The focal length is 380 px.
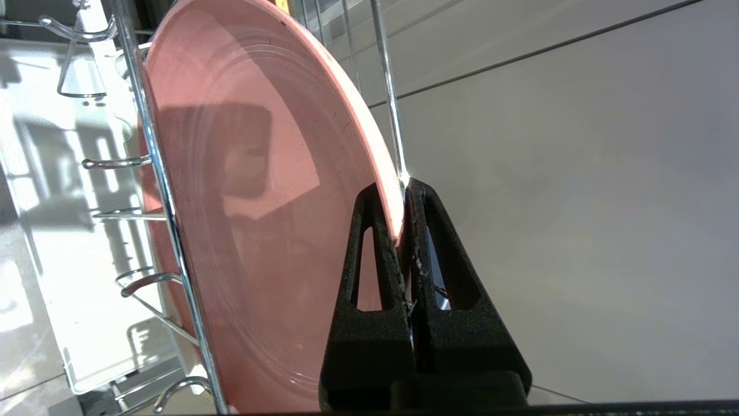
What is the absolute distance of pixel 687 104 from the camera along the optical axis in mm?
238

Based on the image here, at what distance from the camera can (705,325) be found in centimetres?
26.0

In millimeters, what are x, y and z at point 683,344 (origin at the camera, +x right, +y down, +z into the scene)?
(231, 96, 272)

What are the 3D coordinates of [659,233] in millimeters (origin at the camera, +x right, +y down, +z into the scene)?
(210, 15, 267)

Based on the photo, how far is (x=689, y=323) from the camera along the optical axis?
26.6 centimetres

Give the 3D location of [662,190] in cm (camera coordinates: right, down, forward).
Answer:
(20.6, -1.6, 25.9)

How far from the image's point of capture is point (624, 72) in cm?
25.8

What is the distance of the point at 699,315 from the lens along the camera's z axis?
26.1 centimetres

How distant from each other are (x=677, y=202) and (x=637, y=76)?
9.0cm

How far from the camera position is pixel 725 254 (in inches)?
9.56

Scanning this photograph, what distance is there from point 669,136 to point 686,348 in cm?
15.5

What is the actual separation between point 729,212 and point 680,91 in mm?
83

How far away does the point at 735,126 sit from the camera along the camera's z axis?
8.85 inches

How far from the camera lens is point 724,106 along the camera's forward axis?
0.23m

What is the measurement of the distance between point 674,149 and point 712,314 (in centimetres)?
11.7

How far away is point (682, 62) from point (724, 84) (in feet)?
0.09

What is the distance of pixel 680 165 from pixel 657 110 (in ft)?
0.13

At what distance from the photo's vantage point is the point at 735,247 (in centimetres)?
23.9
